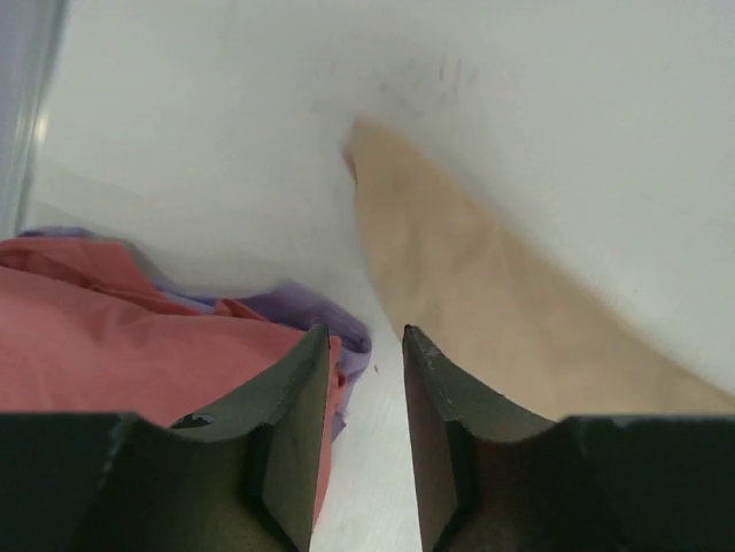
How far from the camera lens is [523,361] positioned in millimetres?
310

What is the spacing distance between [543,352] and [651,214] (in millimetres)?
114

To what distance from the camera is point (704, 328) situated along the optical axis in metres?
0.288

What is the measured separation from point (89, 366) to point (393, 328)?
0.696ft

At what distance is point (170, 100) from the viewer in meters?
0.317

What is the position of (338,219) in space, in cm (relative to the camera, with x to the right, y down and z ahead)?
(-1.7, -4.8, 31.4)

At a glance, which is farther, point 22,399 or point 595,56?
point 22,399

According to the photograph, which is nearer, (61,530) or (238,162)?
(61,530)

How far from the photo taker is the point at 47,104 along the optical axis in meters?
0.332

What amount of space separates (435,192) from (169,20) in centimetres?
22.2

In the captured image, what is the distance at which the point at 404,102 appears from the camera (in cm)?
29.4

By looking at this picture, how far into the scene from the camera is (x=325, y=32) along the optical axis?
294mm

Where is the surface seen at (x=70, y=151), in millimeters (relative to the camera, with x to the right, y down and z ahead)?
(-221, -104, 335)

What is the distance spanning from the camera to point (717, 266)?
28.0 cm

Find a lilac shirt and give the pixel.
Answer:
(327,320)

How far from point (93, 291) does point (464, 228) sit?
0.829ft

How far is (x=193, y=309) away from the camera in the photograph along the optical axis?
310 mm

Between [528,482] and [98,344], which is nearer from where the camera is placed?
[528,482]
